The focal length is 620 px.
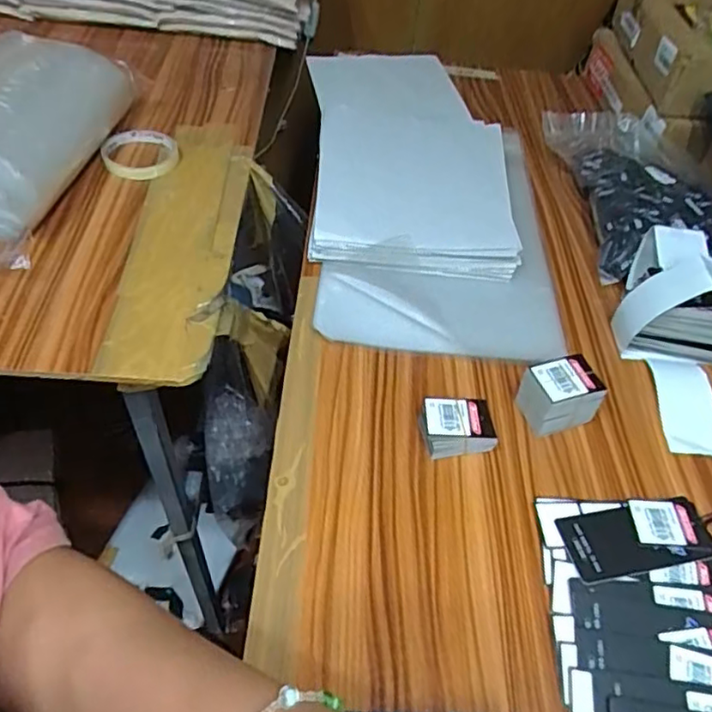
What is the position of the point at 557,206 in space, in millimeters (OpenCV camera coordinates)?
(236, -176, 726)

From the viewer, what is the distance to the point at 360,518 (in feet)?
1.473

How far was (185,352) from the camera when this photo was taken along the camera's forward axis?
0.533 m

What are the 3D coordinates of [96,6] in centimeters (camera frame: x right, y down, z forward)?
(-39.4, -53.1, 93.9)

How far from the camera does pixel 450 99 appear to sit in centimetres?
80.3

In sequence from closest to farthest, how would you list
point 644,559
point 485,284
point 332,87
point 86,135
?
point 644,559 < point 485,284 < point 86,135 < point 332,87

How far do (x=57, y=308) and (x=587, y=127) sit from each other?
643mm

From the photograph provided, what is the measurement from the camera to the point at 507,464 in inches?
19.05

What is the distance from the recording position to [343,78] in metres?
0.847

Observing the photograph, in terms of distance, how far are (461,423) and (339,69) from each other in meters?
0.618

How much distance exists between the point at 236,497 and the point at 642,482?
450 millimetres

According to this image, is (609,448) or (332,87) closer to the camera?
(609,448)

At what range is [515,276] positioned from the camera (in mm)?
624

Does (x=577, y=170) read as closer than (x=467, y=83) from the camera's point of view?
Yes

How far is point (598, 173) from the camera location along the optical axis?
2.311ft

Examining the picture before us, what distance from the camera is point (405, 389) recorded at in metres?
0.531

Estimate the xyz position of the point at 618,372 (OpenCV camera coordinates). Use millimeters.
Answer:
(241, 15, 567)

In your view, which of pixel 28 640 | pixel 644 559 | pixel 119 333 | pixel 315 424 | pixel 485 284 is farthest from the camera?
pixel 485 284

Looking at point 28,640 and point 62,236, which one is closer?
point 28,640

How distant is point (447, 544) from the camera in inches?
17.50

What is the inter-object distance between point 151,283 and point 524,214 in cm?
40.1

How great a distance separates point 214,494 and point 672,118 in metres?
0.708

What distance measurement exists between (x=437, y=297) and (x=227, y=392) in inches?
9.92
